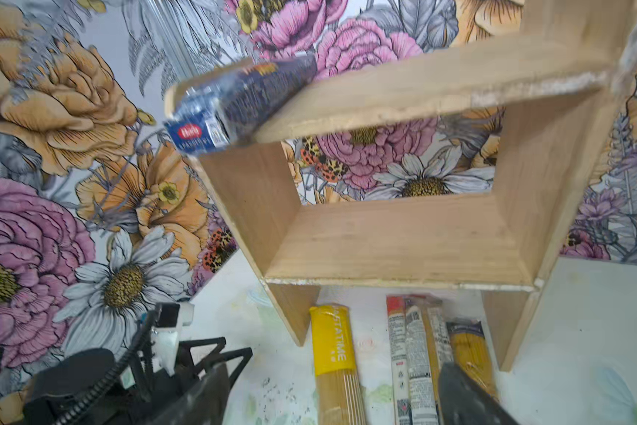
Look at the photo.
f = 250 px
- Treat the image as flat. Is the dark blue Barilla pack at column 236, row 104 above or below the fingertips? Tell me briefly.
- The dark blue Barilla pack at column 236, row 104 appears above the fingertips in the image.
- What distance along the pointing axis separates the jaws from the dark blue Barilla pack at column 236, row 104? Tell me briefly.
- 7.2 inches more.
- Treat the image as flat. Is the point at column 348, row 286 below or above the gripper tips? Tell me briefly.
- In the image, the point at column 348, row 286 is above the gripper tips.
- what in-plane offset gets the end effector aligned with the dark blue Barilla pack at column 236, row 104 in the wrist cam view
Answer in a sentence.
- Move 3.3 inches left and 3.4 inches up to align with the dark blue Barilla pack at column 236, row 104.
